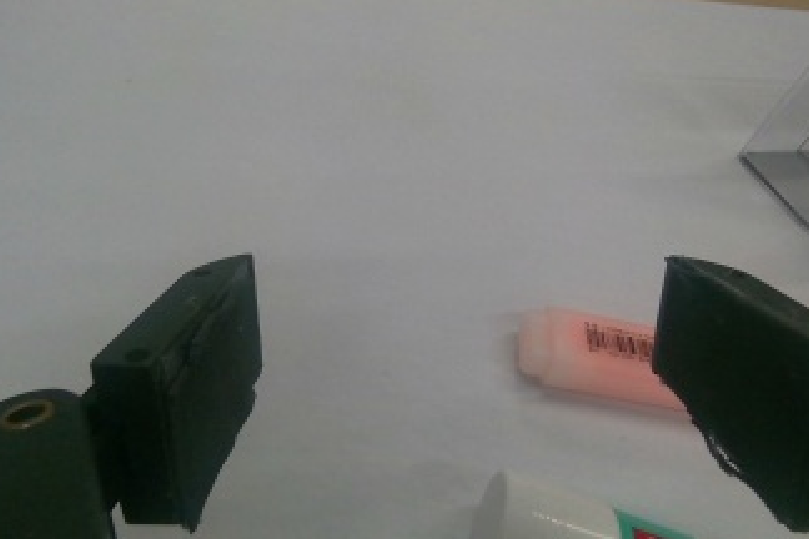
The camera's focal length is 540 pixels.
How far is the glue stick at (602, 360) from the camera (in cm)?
16.8
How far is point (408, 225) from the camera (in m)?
0.202
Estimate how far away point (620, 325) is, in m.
0.169
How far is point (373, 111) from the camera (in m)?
0.242
